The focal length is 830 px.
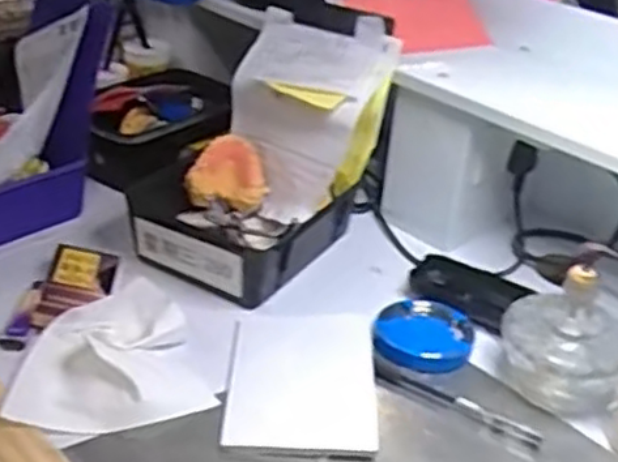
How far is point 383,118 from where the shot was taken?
30.44 inches

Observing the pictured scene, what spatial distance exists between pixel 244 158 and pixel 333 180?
93mm

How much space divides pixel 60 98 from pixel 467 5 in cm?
40.9

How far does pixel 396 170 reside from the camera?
810 mm

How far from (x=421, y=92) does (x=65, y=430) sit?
16.18 inches

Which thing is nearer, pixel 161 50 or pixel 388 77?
pixel 388 77

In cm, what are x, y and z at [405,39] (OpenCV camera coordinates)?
(8.8, -17.5, 75.2)

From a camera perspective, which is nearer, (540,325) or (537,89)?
(540,325)

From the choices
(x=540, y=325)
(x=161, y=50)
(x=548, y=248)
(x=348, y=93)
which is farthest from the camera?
(x=161, y=50)

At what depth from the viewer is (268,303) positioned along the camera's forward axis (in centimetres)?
71.2

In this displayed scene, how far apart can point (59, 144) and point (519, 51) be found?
45.6 centimetres

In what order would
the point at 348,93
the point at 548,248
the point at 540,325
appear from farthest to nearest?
the point at 548,248
the point at 348,93
the point at 540,325

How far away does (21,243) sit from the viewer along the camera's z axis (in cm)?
75.5

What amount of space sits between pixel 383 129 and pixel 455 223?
0.113 meters

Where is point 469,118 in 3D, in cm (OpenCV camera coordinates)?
(14.2, -10.0, 73.3)

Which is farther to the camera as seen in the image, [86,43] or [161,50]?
[161,50]

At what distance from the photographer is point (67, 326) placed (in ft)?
2.095

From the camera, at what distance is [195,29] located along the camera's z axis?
3.171ft

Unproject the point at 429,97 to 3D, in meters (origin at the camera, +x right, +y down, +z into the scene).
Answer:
(0.108, -0.121, 0.743)

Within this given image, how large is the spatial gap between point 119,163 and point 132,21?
0.787 ft

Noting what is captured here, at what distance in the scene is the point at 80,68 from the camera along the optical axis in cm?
74.9

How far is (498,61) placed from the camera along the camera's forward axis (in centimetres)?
78.4

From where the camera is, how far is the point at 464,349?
2.197ft
